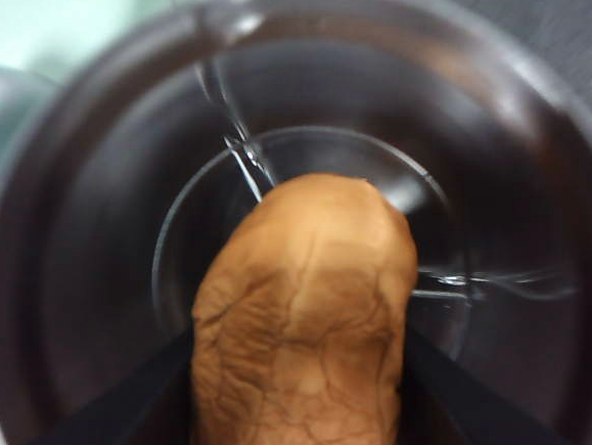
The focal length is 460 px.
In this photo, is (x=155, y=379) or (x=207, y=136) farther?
(x=207, y=136)

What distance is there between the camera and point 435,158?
0.150 m

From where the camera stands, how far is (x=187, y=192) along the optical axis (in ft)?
0.543

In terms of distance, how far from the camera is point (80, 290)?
0.147 meters

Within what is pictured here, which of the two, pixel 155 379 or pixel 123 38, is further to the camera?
pixel 123 38

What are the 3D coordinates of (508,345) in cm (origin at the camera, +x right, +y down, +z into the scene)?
(6.2, 3.6, 13.6)

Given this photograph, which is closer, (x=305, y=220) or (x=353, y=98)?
(x=305, y=220)

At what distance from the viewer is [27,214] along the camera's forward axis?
12.2 cm

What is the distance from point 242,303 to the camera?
0.096 metres

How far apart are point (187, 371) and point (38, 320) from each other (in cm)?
5.7

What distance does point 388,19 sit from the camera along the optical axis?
136mm

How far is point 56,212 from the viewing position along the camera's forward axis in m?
0.141

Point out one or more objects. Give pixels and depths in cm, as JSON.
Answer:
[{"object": "orange-brown potato", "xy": [305, 315], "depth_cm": 9.3}, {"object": "steel bowl", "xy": [80, 233], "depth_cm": 15.0}]

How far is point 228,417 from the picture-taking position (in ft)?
0.301

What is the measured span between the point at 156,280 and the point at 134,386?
0.086 meters

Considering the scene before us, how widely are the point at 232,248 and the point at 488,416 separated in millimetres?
60

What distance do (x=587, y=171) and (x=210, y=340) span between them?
113 millimetres

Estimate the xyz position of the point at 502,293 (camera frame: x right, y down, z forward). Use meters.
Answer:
(0.064, 0.022, 0.144)
